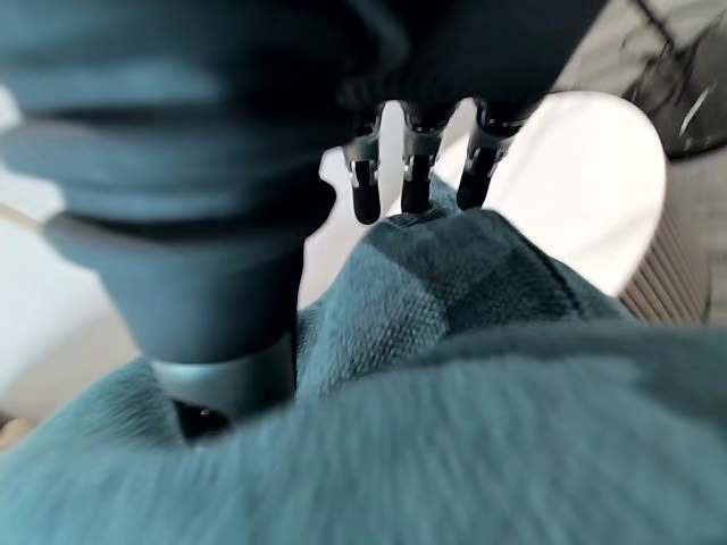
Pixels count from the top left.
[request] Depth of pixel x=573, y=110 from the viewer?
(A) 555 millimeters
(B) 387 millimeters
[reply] (A) 555 millimeters
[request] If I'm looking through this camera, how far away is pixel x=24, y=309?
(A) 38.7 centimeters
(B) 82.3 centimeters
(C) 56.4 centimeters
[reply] (C) 56.4 centimeters
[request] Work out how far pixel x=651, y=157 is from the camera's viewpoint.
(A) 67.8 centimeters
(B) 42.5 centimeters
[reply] (B) 42.5 centimeters
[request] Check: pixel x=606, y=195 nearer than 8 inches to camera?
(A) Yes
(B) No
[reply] (B) No
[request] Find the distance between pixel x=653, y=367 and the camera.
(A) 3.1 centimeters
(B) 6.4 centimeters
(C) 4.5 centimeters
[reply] (B) 6.4 centimeters
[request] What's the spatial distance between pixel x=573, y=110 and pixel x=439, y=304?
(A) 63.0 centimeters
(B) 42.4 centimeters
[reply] (A) 63.0 centimeters
